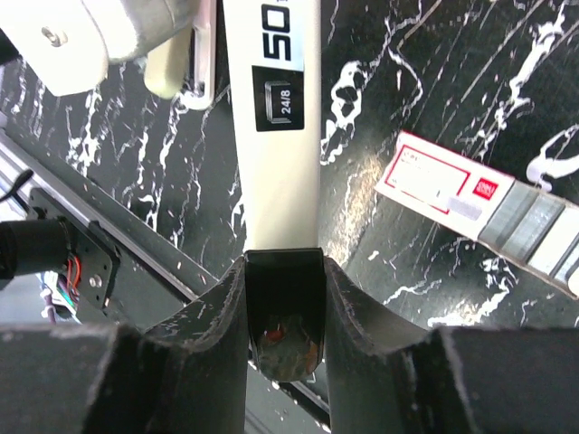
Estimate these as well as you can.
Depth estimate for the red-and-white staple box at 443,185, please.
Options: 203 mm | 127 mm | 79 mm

203 mm

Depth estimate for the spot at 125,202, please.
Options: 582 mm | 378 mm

378 mm

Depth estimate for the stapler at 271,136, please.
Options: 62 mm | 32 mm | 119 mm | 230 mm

119 mm

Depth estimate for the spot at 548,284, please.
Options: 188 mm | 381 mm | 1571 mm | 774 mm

188 mm

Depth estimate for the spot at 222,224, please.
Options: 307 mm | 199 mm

307 mm

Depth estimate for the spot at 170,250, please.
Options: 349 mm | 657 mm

349 mm

